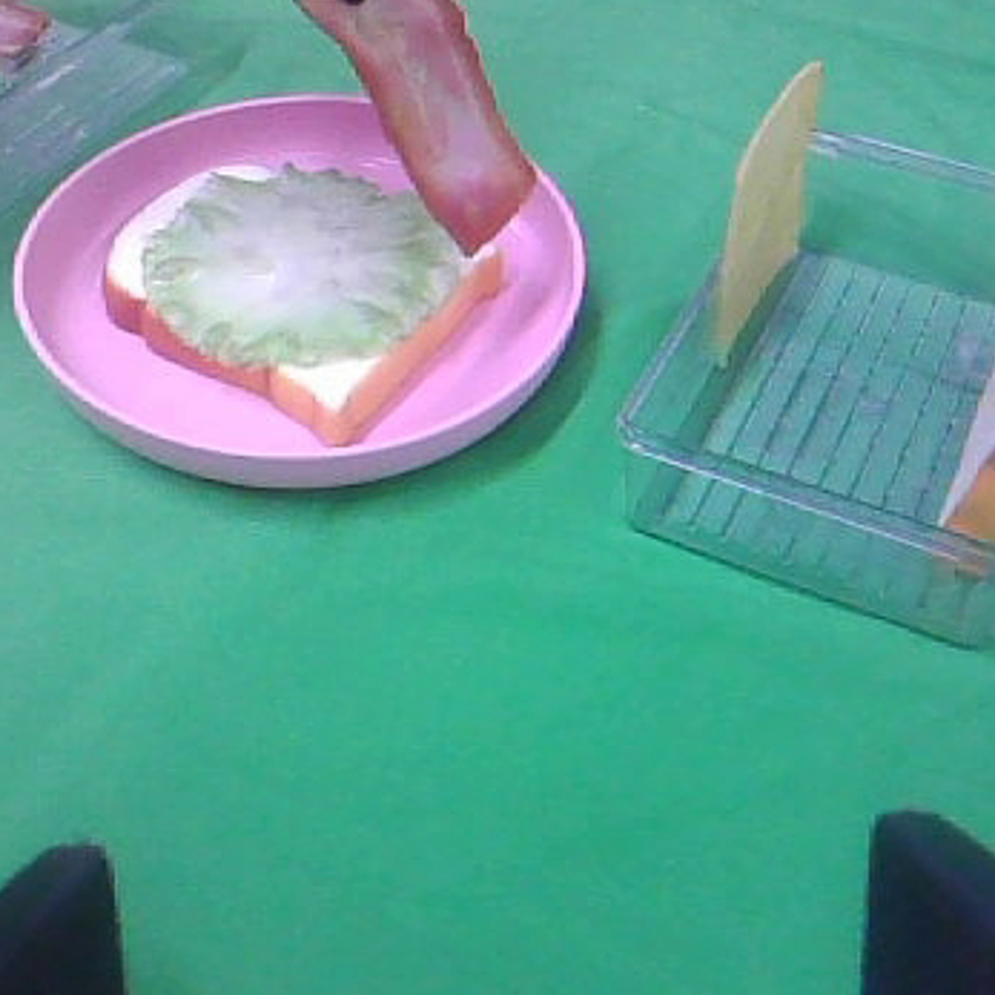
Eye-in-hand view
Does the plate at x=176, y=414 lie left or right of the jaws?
Left

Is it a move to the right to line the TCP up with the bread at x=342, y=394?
No

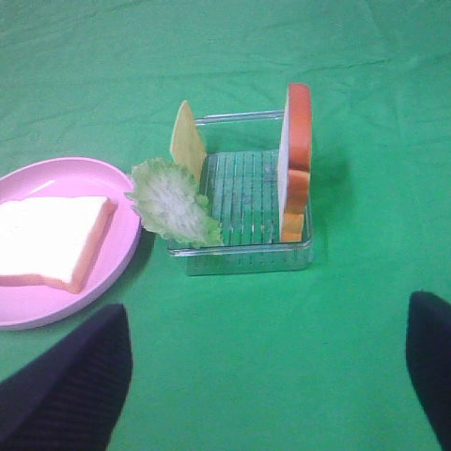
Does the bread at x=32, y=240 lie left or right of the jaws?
Left

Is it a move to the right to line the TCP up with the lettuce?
No

